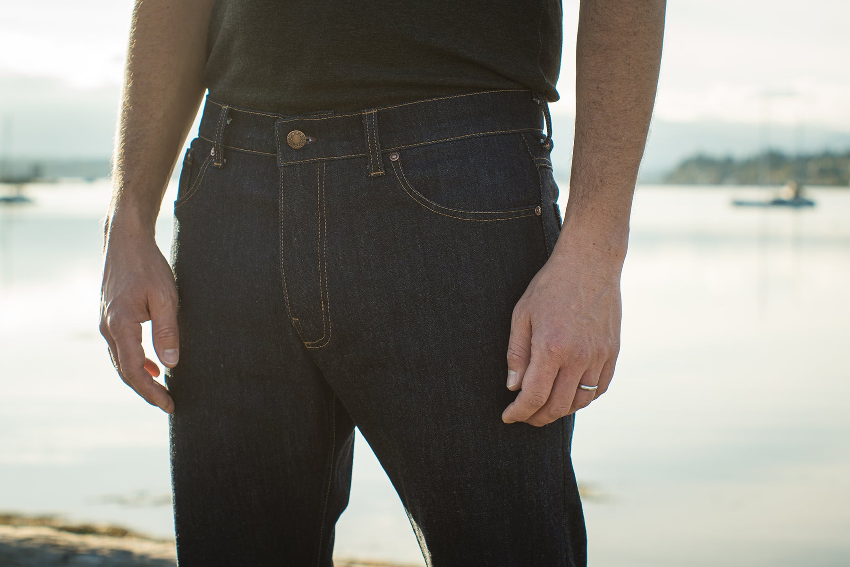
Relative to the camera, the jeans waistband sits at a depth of 99.1 cm.
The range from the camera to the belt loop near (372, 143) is 99.0 cm.
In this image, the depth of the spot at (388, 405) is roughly 98.6 cm.
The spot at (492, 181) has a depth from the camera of 98.1 cm.
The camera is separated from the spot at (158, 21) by 113.0 cm.
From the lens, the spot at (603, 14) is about 97.7 cm away.
